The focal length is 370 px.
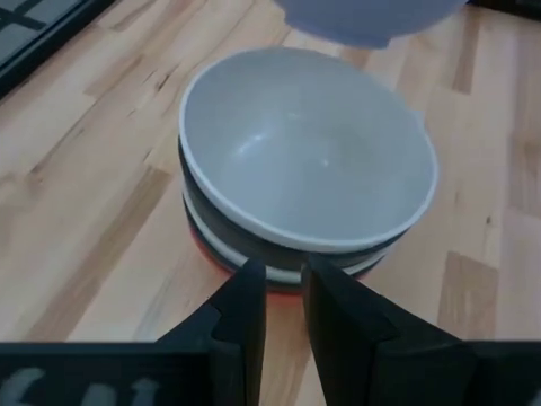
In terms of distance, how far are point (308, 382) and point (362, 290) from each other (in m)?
0.22

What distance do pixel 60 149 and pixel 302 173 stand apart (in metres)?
0.26

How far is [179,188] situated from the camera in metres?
0.35

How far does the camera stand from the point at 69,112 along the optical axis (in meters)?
0.39

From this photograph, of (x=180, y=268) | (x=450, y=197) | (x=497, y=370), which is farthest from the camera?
(x=450, y=197)

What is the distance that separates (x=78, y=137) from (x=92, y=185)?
0.219 feet

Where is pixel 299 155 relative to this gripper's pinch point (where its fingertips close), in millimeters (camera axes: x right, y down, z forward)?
(16, -54, 148)

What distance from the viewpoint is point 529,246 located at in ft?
1.16

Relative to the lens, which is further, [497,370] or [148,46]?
[148,46]

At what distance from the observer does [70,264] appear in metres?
0.30

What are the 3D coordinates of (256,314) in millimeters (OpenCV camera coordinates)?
(-3, 21, 70)

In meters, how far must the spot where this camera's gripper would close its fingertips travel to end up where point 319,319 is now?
0.03

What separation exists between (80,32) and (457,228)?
501 mm

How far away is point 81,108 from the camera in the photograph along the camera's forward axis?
390 millimetres

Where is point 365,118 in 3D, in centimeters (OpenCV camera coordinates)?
(6.3, -5.6, 25.0)

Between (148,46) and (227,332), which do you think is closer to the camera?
(227,332)

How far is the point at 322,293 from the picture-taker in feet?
0.27

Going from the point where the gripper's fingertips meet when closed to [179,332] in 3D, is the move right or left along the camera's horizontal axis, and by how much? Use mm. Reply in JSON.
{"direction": "left", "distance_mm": 19}

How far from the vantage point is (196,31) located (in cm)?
48.2

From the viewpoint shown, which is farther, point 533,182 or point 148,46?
point 148,46

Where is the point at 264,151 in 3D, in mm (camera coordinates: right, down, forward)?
(-5, -35, 251)

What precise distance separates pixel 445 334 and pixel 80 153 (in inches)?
14.78

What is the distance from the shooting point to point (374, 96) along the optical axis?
9.64 inches

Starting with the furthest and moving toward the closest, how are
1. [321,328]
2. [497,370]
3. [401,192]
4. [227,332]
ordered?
[401,192]
[321,328]
[227,332]
[497,370]

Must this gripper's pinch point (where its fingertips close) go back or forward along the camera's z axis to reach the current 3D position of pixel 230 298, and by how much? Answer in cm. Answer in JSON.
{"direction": "back", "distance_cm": 3.5}

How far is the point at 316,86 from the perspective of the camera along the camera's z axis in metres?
0.25

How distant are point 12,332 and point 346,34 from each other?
310 millimetres
